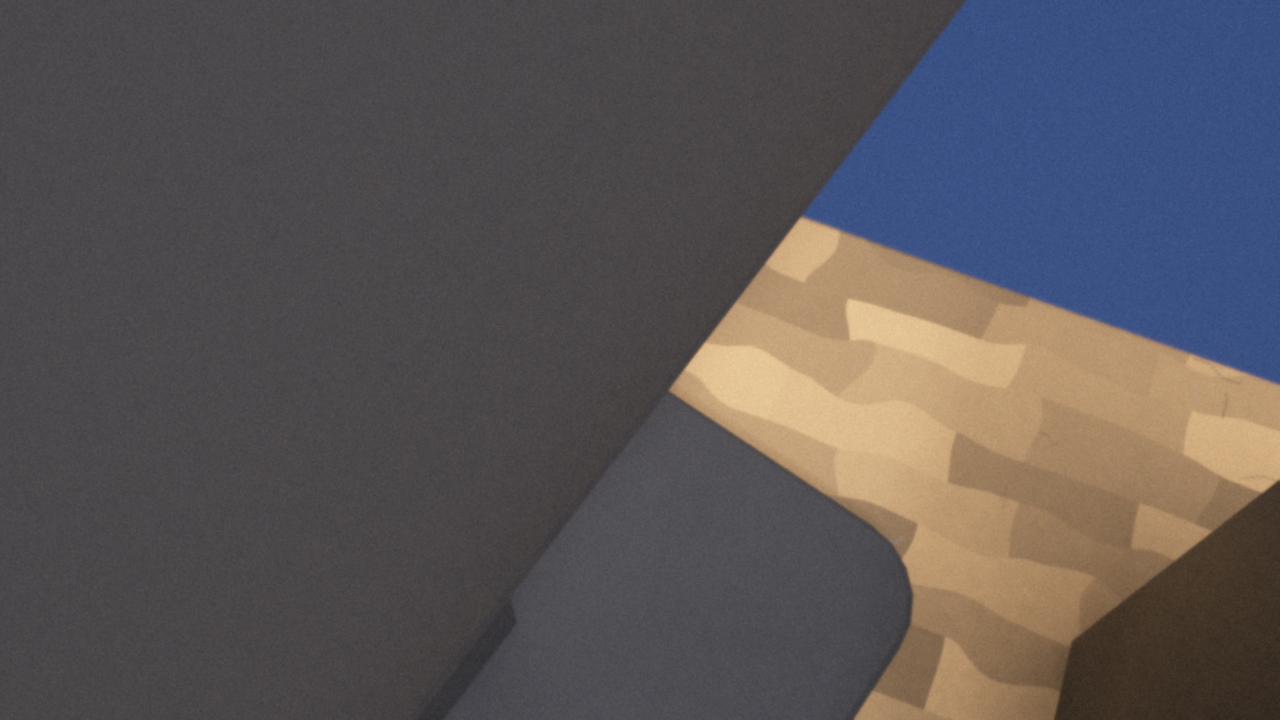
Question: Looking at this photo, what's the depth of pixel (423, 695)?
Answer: 31.4 centimeters

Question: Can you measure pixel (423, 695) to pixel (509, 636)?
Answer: 9.2 centimeters

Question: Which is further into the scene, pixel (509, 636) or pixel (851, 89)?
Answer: pixel (509, 636)

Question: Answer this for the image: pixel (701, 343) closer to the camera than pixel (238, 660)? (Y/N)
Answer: N

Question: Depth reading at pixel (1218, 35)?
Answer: 127.0 centimeters

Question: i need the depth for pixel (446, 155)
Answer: 17.0 centimeters

